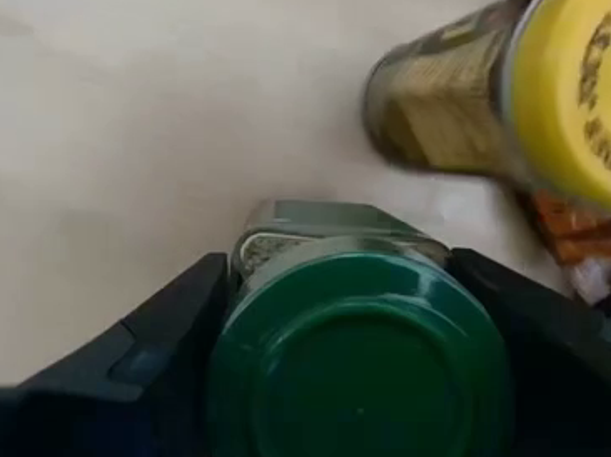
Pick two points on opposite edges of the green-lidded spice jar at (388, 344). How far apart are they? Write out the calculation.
Actual size ≈ 3.9 cm
Endpoints: (216, 344), (504, 344)
Size in pixels = 504 - 216 = 288 px
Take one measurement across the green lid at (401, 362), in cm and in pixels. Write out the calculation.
Actual size ≈ 4.0 cm
Endpoints: (211, 362), (506, 362)
Size in pixels = 506 - 211 = 295 px
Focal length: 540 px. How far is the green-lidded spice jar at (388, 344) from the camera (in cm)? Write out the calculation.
Distance = focal length * actual size / size in pixels = 540 * 3.9 / 288 = 7.3 cm
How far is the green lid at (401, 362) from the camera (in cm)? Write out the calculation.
Distance = focal length * actual size / size in pixels = 540 * 4.0 / 295 = 7.3 cm
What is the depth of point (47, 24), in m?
0.179
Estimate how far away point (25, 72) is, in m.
0.179
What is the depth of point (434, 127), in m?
0.152
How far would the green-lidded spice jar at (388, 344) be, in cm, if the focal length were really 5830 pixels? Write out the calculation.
Distance = focal length * actual size / size in pixels = 5830 * 3.9 / 288 = 78.9 cm
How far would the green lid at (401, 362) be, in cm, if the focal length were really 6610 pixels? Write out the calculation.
Distance = focal length * actual size / size in pixels = 6610 * 4.0 / 295 = 89.6 cm
